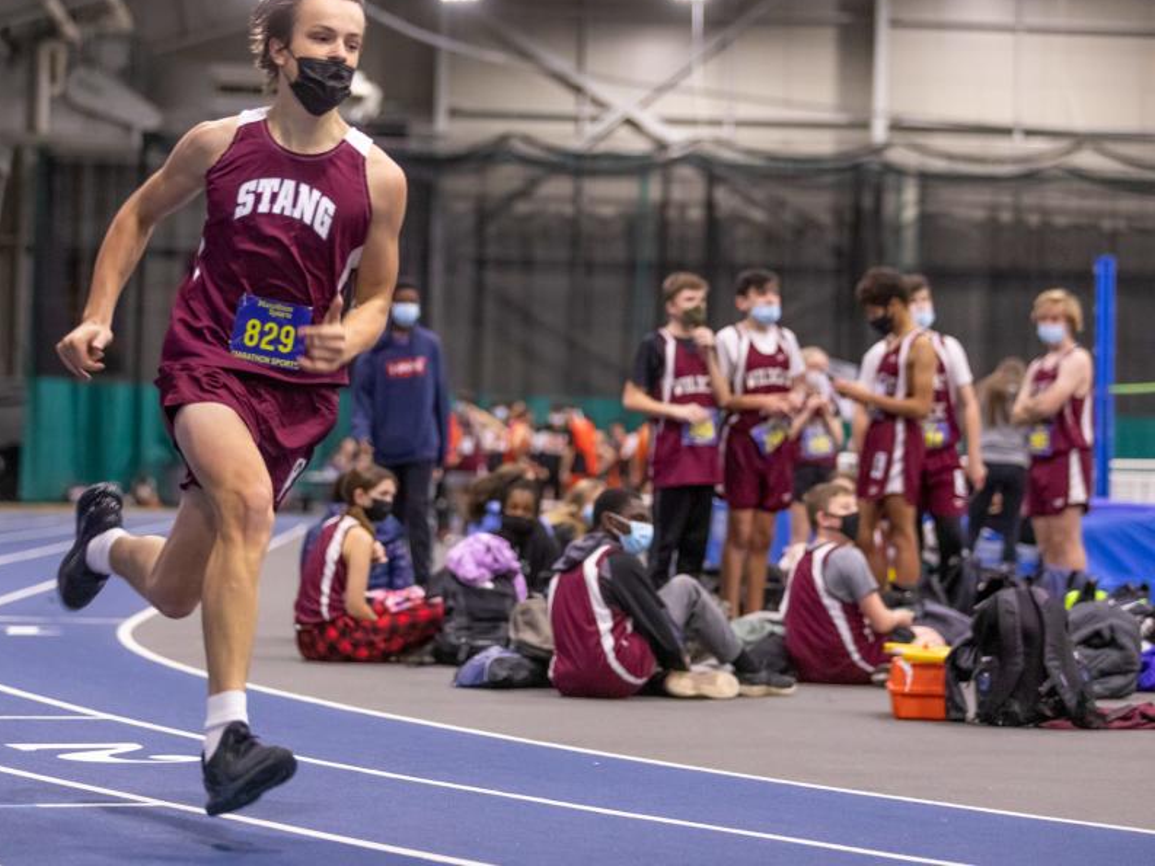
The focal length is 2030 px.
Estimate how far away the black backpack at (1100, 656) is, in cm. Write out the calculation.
Edge pixels: (1105, 600), (1105, 699)
True span ≈ 39.7 cm
Apparent span = 699 - 600 = 99 px
Depth = focal length * true span / apparent span = 2030 * 39.7 / 99 = 814.1 cm
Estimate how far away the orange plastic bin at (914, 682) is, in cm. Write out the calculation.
Edge pixels: (918, 644), (918, 720)
True span ≈ 28.0 cm
Apparent span = 720 - 644 = 76 px
Depth = focal length * true span / apparent span = 2030 * 28.0 / 76 = 747.9 cm
